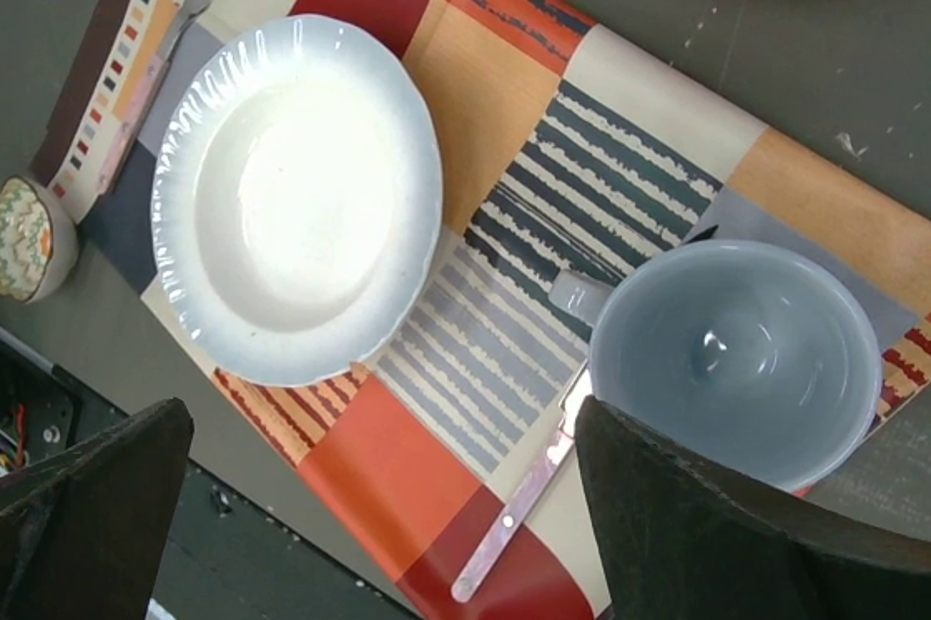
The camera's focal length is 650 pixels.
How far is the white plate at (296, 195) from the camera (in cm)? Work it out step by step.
Real size ≈ 20.5 cm
Edge pixels: (296, 17), (296, 384)
Size in the image = 384 - 17 = 367 px
Distance from the camera = focal length · real size / size in the image = 650 · 20.5 / 367 = 36.3 cm
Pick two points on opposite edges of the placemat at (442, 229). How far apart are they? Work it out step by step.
Real size ≈ 31.0 cm
Edge pixels: (243, 409), (641, 52)
Size in the image = √((641 - 243)² + (409 - 52)²) = 535 px
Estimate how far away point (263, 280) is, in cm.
41.2
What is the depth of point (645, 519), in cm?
11.0
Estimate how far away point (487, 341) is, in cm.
35.2
